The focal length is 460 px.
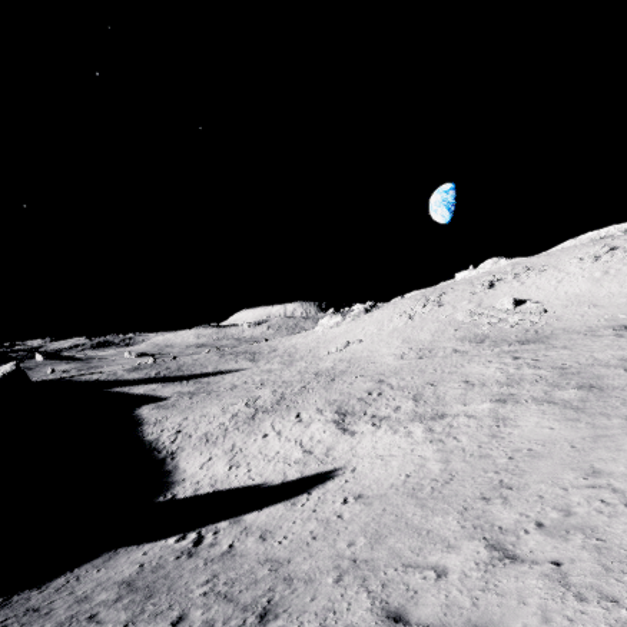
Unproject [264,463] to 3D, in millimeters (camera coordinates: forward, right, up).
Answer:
(24992, -2708, -8160)

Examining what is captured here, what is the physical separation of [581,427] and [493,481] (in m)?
5.42

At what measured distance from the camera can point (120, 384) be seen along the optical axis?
66.7m

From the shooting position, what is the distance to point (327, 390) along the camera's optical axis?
3869 centimetres

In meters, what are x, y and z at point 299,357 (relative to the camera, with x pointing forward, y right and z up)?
(66.66, -2.05, -6.48)

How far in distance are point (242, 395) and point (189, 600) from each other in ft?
113

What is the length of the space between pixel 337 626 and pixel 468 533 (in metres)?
4.37

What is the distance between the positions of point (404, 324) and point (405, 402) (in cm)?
3273

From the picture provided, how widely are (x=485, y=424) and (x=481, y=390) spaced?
661 cm

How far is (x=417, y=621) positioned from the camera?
23.7ft

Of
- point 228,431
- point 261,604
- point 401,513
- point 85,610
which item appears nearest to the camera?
point 261,604

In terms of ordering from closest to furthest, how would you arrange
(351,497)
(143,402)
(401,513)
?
1. (401,513)
2. (351,497)
3. (143,402)

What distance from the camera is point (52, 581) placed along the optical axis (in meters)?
13.8

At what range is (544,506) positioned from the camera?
435 inches

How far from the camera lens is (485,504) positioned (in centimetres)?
1228

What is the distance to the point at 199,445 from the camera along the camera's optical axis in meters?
31.1

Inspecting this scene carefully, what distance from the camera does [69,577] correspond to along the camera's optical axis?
14.0 metres

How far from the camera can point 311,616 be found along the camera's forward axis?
8.30 metres

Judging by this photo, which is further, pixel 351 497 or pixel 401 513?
pixel 351 497

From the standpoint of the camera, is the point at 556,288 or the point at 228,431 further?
the point at 556,288

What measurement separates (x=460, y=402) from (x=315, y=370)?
92.5ft

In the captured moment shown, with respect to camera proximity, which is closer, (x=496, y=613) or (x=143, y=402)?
(x=496, y=613)

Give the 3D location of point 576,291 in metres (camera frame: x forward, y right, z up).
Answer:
(49.55, 28.00, 2.27)
